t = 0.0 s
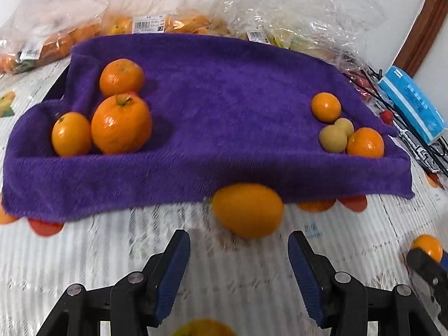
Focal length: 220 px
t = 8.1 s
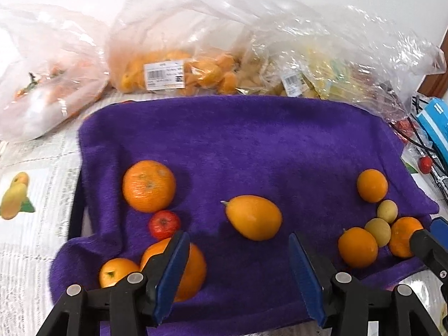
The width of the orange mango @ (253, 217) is 4 cm.
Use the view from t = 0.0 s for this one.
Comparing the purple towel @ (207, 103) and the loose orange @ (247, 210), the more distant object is the purple towel.
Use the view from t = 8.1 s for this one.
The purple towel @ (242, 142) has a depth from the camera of 23 cm.
